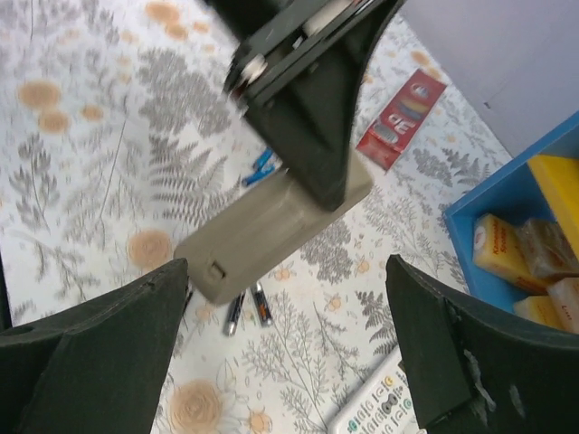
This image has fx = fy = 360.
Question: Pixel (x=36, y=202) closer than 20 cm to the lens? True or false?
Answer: False

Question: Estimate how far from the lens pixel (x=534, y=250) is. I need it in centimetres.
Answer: Approximately 41.5 cm

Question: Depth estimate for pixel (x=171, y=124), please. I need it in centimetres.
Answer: Approximately 41.2 cm

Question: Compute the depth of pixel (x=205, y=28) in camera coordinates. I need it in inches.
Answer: Approximately 20.1 in

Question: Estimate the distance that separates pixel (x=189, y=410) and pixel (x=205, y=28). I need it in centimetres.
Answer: Approximately 49.0 cm

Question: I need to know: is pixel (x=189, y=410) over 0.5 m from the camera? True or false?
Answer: False

